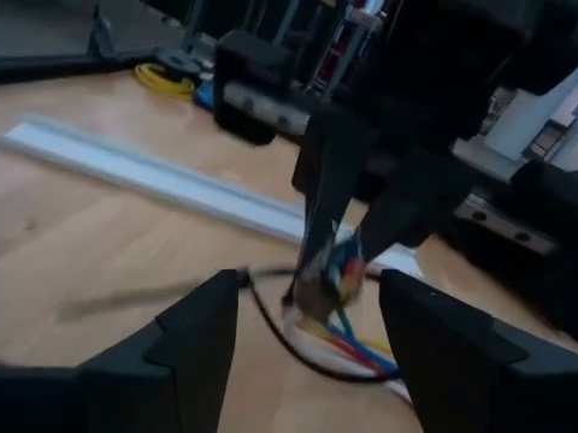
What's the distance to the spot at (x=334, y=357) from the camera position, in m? around 0.260m
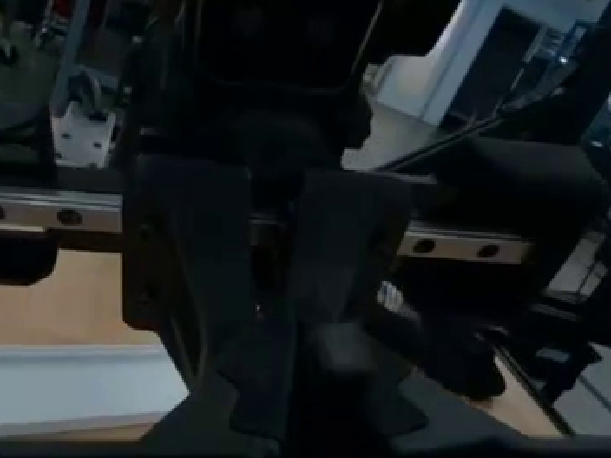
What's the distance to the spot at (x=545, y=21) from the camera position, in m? around 4.727m
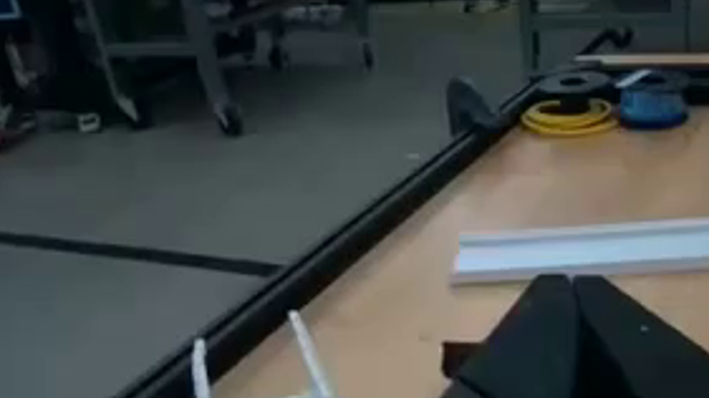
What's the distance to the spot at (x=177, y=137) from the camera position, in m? around 3.576m
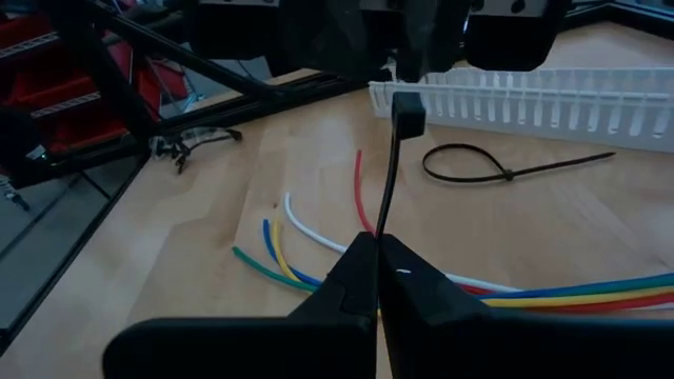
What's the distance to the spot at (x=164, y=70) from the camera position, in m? around 2.393m
